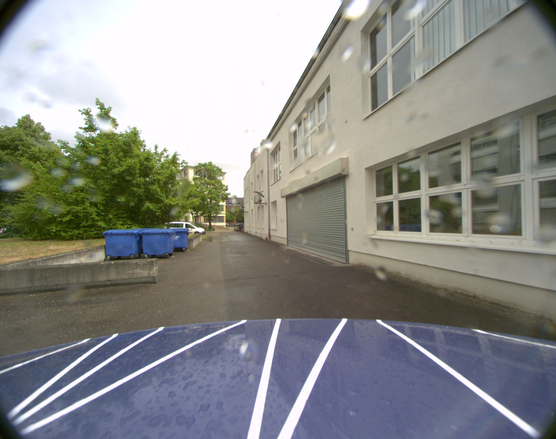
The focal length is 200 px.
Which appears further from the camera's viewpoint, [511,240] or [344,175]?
[511,240]

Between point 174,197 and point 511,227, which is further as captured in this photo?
point 174,197

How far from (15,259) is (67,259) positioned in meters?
1.60

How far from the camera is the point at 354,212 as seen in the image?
648cm

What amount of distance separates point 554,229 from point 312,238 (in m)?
8.52

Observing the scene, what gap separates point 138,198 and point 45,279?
9361 millimetres

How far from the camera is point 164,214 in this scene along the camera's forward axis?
15464 millimetres

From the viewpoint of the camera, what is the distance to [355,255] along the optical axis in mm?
6474

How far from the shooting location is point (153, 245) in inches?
337

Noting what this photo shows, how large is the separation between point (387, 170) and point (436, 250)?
2505mm

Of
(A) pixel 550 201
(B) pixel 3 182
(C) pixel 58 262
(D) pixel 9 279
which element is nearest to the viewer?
(D) pixel 9 279

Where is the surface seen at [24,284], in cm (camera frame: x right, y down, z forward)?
(-511, 126, 393)

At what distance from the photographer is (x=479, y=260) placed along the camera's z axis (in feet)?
11.0

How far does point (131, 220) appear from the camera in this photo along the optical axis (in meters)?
14.6

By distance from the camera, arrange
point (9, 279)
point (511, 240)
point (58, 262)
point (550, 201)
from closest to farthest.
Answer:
1. point (9, 279)
2. point (58, 262)
3. point (550, 201)
4. point (511, 240)

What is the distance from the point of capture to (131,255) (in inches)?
328

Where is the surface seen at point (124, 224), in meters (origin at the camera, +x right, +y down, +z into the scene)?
(-9.41, 0.20, 11.86)

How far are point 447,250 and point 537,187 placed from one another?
1.63 meters

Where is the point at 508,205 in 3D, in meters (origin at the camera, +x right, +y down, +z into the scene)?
(9.26, -0.66, 7.87)

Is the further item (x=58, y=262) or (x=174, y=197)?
(x=174, y=197)

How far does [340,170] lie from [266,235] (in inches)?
477

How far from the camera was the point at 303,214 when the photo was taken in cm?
1047

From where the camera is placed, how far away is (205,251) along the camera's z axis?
11.8m
